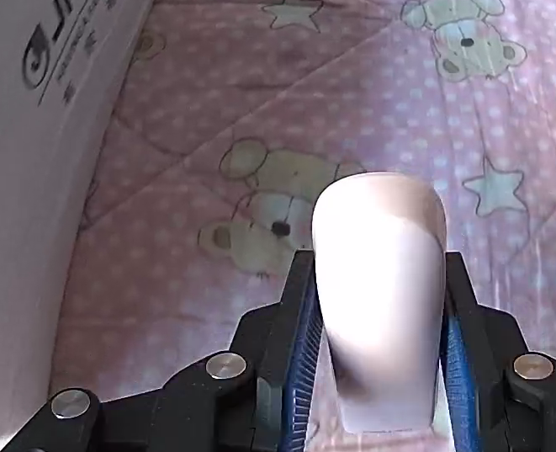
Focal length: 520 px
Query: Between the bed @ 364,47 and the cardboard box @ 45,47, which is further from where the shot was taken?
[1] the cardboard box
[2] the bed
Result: [2] the bed
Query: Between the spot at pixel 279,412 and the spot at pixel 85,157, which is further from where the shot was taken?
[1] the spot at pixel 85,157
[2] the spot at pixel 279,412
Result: [1] the spot at pixel 85,157
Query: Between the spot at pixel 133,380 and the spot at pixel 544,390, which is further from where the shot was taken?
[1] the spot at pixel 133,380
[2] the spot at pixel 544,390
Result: [1] the spot at pixel 133,380
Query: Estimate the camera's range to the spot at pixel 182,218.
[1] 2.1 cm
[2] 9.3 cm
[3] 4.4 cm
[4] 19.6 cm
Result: [4] 19.6 cm
